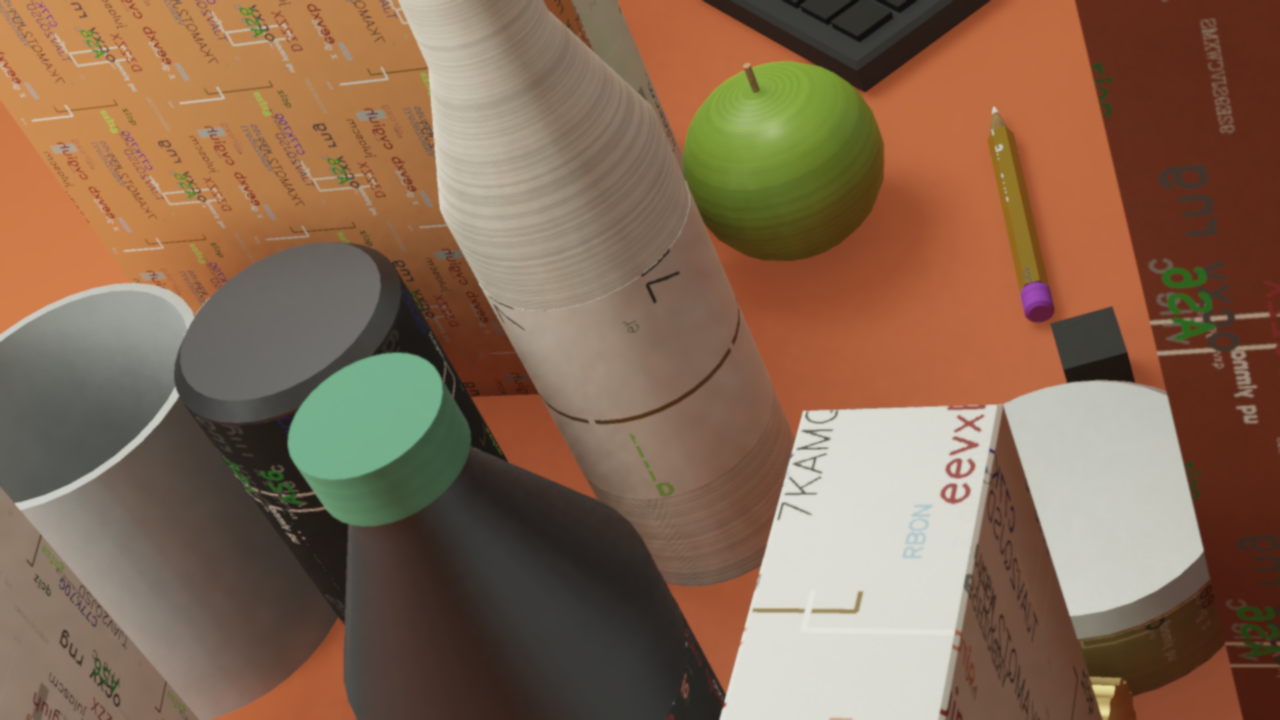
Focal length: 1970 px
depth to the mug at <150, 499>:
54 cm.
depth of the pencil at <1019, 222>:
62 cm.
camera-to-block at <1092, 347> distance:
55 cm.
